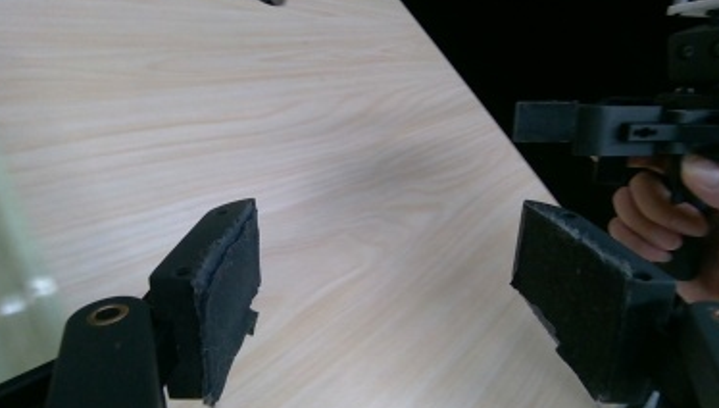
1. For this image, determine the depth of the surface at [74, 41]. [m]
0.262 m
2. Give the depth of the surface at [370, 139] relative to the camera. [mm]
383 mm
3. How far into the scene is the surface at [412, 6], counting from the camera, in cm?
66.4 cm
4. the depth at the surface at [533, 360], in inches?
13.9 in
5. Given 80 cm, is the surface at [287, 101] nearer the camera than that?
yes
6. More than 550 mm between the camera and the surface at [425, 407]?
no
